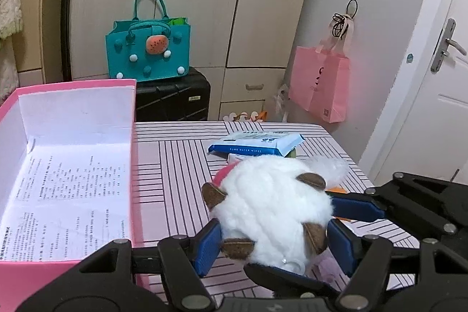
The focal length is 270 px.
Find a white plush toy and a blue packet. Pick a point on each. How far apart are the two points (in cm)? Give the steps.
White plush toy: pixel (271, 204), depth ≈ 14.7 cm
Blue packet: pixel (274, 142), depth ≈ 37.6 cm
Gap in the image plane ≈ 5.0 cm
Depth gap = 37.6 - 14.7 = 22.9 cm
Total distance = sqrt(gap in the image plane^2 + depth gap^2) = sqrt(5.0^2 + 22.9^2) = 23.4 cm
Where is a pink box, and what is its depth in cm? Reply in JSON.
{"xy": [58, 159], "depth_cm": 31.3}
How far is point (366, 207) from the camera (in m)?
0.168
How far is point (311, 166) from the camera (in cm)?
35.7
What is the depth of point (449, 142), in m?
1.186
